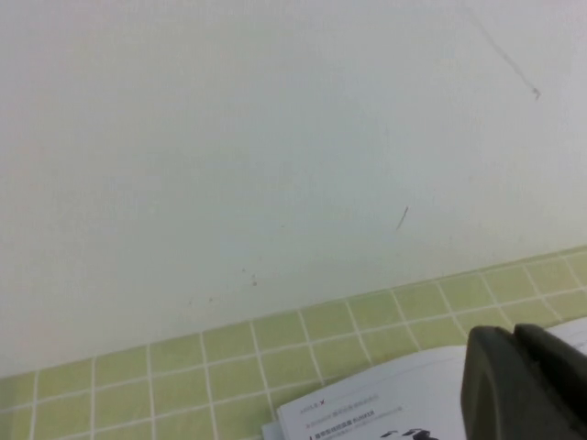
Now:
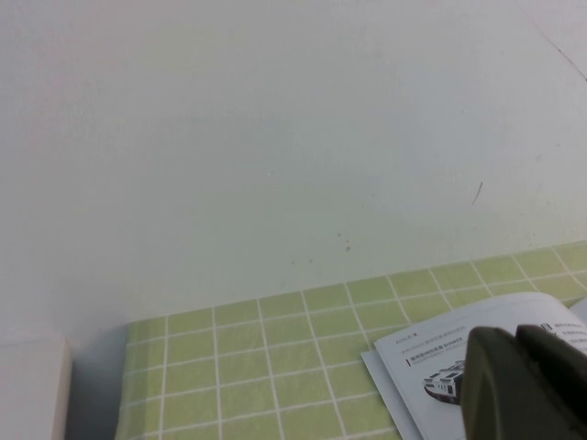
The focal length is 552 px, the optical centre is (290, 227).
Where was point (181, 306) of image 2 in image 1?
[53, 362]
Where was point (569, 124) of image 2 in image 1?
[500, 147]
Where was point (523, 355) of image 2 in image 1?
on the gripper
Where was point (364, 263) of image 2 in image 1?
[272, 301]
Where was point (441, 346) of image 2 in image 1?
[350, 422]
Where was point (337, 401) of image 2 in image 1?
out of view
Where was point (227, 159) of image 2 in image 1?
[90, 203]
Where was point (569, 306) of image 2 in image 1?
hidden
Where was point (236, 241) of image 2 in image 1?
[114, 290]
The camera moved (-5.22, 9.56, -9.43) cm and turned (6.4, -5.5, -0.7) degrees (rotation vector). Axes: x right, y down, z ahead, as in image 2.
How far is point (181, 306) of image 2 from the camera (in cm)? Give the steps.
Match in image 1: (53, 362)
Lens distortion: small
Without the rotation = (53, 362) rotated by (-6.4, 5.5, 0.7) degrees = (105, 421)
Disparity in y = 421 − 306 = 115 px
Pixels from centre = 421 − 227 = 194 px
Depth = (focal length × move down − pixels from centre × move ahead) ÷ disparity = (552 × 9.56 − 194 × (-9.43)) ÷ 115 = (5277.12 − (-1829.42)) ÷ 115 = 7106.54 ÷ 115 = 61.8 cm
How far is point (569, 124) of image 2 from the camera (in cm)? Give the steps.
Match in image 1: (500, 147)
Lens distortion: small
Without the rotation = (500, 147) rotated by (-6.4, 5.5, 0.7) degrees = (561, 210)
Disparity in y = 210 − 124 = 86 px
Pixels from centre = 210 − 227 = -17 px
Depth = (focal length × move down − pixels from centre × move ahead) ÷ disparity = (552 × 9.56 − (-17) × (-9.43)) ÷ 86 = (5277.12 − 160.31) ÷ 86 = 5116.81 ÷ 86 = 59.5 cm
